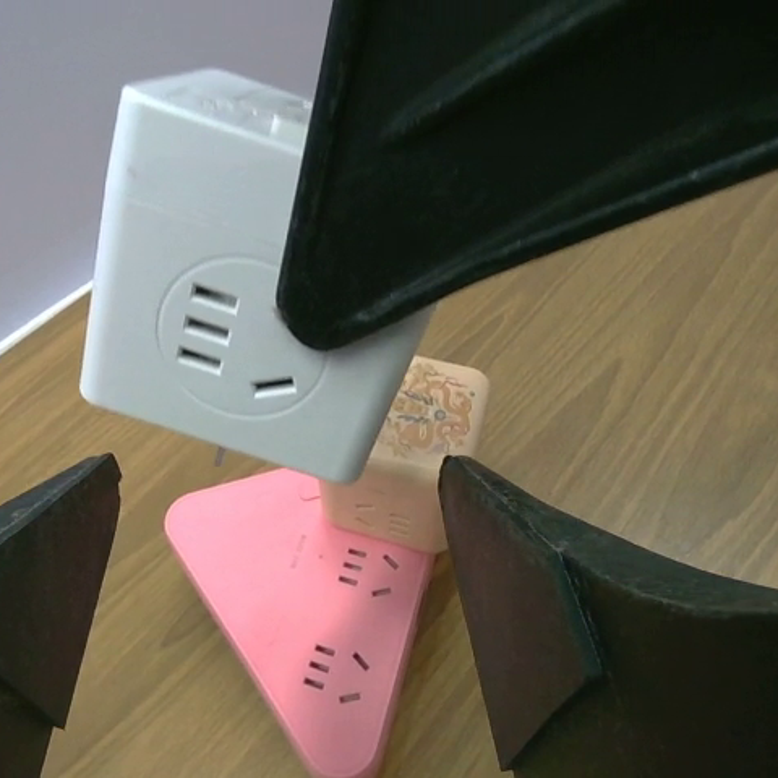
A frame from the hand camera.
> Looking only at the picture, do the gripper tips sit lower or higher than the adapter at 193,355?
lower
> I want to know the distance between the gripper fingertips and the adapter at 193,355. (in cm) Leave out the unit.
4.2
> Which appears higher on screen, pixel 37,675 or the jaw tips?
the jaw tips
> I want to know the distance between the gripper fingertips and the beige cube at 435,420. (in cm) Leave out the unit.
9.6
